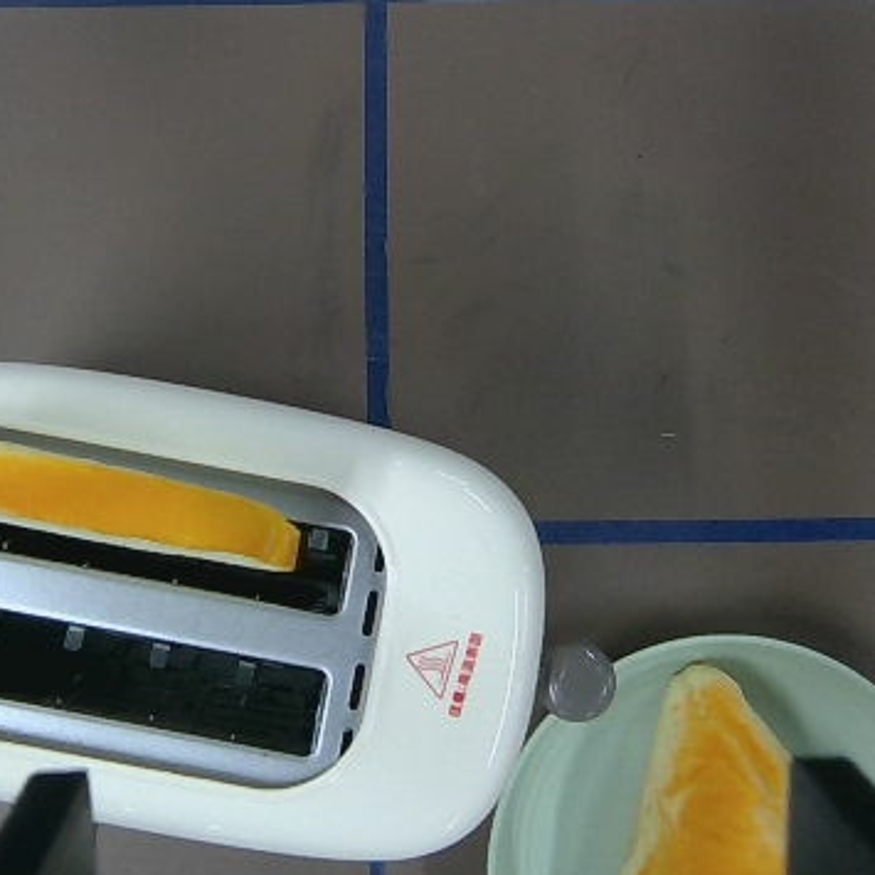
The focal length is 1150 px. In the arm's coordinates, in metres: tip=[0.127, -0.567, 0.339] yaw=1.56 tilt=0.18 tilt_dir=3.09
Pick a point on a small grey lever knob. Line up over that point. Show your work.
Small grey lever knob: pixel (575, 683)
Where the gripper would land: (392, 620)
Offset right in the image ~ 0.056 m
Offset up in the image ~ -0.023 m
Image right, in the arm's axes = (cos(yaw), sin(yaw)) = (cos(1.56), sin(1.56)) = (0.011, 1.000)
Image up, in the arm's axes = (-sin(yaw), cos(yaw)) = (-1.000, 0.011)
Move = offset right * image right + offset up * image up = 0.056 * (0.011, 1.000) + (-0.023) * (-1.000, 0.011) = (0.024, 0.056) m
Target = tip + move = (0.127, -0.567) + (0.024, 0.056) = (0.151, -0.511) m
Length of the move = sqrt(0.024**2 + 0.056**2) = 0.061 m
Already lined up (within 0.02 m)? 0.061 >= 0.02, so no
